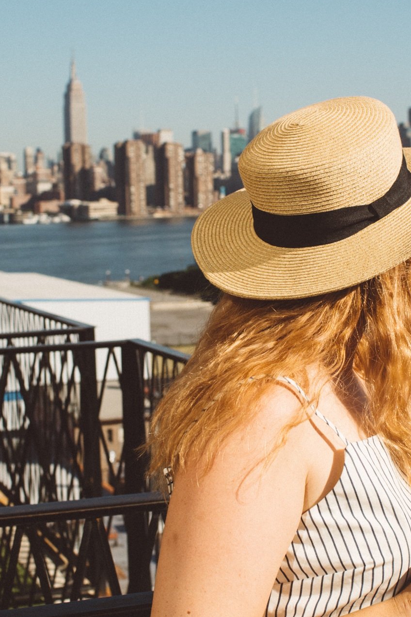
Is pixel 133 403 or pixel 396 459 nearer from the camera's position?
pixel 396 459

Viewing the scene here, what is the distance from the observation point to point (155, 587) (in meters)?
1.21

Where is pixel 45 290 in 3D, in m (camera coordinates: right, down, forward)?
(-2.68, -0.30, 18.74)

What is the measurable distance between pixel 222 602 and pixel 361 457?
0.84ft

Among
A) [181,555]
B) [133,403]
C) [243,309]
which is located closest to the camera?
[181,555]

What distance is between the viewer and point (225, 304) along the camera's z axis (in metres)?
1.41

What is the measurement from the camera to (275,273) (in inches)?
52.5

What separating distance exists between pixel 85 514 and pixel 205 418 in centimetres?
125

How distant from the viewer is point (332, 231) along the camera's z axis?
1.34m

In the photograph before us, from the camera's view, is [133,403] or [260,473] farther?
[133,403]

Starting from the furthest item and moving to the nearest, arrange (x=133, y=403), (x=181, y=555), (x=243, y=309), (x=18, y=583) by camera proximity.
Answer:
(x=18, y=583), (x=133, y=403), (x=243, y=309), (x=181, y=555)

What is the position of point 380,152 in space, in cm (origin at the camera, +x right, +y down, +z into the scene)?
(22, -20, 135)

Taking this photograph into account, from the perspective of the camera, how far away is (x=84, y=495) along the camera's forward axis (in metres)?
6.58

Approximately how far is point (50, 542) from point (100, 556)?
4.05 feet

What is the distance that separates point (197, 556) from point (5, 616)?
2.34 ft

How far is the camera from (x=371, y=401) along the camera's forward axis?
1344 millimetres

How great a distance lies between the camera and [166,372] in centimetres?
593

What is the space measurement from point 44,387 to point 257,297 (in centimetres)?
500

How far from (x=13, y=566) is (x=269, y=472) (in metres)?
2.85

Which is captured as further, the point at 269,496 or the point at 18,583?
the point at 18,583

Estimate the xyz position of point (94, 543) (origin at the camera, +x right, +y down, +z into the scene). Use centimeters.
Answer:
(-54, 116, 548)

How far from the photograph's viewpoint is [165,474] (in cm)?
136

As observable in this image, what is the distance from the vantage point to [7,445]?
7.60 meters
